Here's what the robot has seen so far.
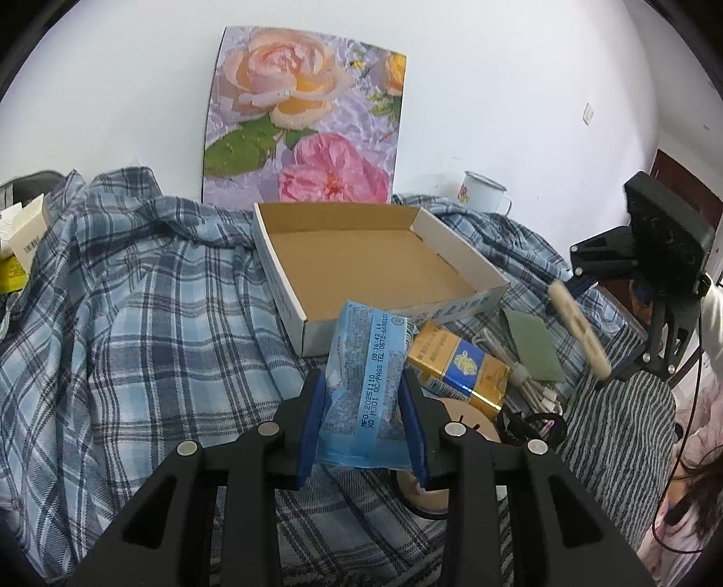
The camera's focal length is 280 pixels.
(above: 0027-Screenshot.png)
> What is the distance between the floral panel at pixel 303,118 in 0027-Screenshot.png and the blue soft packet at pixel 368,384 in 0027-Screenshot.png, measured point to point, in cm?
37.7 cm
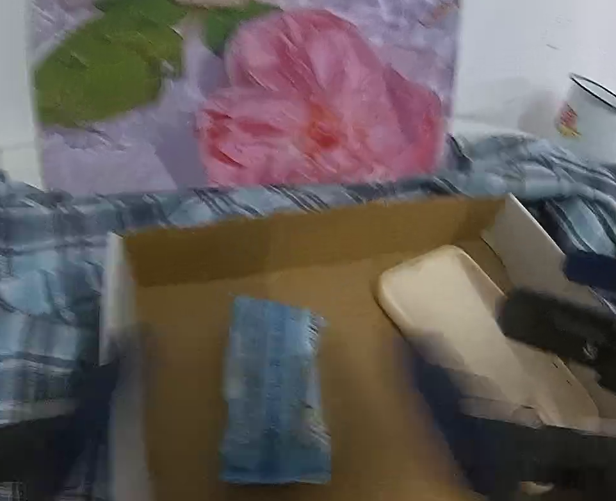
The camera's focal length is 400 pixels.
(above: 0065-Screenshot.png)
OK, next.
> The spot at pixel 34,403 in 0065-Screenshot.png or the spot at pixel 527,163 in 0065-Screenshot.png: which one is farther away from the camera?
The spot at pixel 527,163 in 0065-Screenshot.png
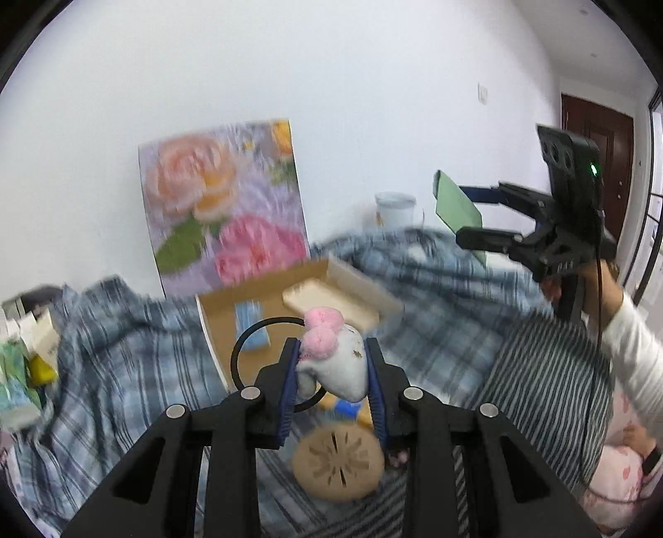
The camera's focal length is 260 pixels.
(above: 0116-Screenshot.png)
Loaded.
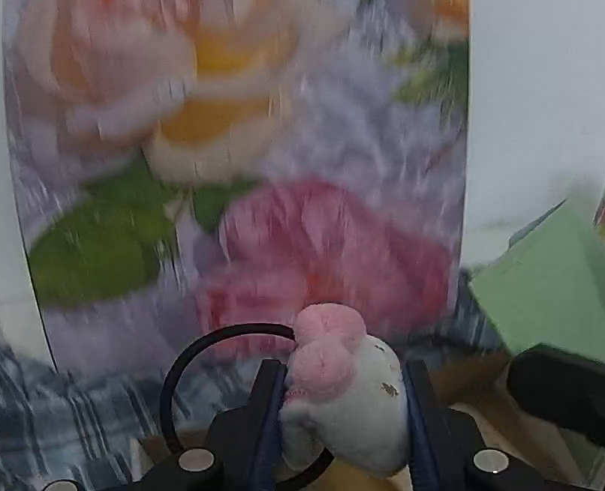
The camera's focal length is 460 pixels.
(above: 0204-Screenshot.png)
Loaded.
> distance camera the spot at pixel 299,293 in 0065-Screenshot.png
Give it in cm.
20.3 cm
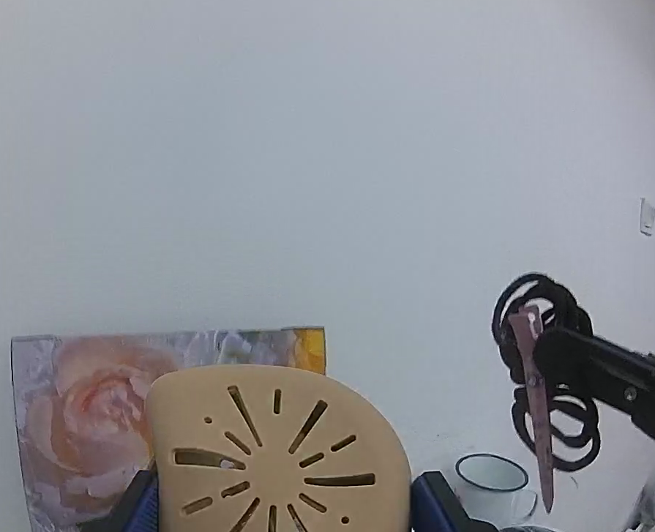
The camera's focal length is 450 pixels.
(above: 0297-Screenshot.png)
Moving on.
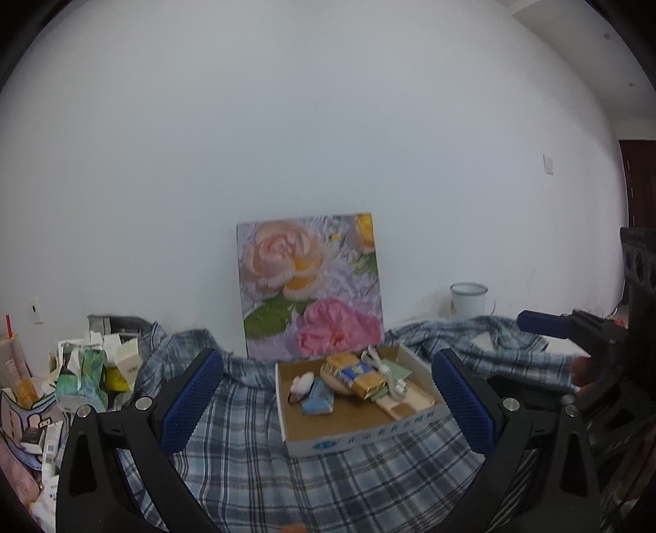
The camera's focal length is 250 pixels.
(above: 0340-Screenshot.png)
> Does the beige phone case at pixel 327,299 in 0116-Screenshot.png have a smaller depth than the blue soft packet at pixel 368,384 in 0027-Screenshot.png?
No
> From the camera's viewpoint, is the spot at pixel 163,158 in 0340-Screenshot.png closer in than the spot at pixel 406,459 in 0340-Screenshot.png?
No
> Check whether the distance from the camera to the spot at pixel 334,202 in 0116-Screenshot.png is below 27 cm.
No
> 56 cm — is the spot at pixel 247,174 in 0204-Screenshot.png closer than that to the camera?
Yes
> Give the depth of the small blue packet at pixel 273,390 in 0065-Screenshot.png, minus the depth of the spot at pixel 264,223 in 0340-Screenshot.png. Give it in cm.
-39.0 cm
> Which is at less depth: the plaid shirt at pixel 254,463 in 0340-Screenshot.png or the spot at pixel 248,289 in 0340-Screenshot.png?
The plaid shirt at pixel 254,463 in 0340-Screenshot.png
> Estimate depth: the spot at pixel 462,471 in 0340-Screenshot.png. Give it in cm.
19.8 cm
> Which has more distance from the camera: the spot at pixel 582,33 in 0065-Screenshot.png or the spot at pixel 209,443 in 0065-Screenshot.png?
The spot at pixel 582,33 in 0065-Screenshot.png
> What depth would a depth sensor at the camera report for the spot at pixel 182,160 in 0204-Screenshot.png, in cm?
26.1 cm
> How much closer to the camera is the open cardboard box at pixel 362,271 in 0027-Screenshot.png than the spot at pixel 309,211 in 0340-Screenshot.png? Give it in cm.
27.7 cm
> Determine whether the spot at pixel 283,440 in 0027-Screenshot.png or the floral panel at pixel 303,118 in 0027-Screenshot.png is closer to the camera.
The spot at pixel 283,440 in 0027-Screenshot.png
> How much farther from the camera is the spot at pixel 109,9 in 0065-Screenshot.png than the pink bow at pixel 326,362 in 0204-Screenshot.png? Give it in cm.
8.3 cm
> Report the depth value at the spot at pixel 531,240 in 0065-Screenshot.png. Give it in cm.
22.2 cm
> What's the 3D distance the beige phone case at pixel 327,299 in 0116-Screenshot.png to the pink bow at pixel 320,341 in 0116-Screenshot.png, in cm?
30.6 cm
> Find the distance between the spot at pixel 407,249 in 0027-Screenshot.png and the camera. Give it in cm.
35.9 cm
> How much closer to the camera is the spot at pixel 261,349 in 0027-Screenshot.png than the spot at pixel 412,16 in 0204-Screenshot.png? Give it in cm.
7.5 cm
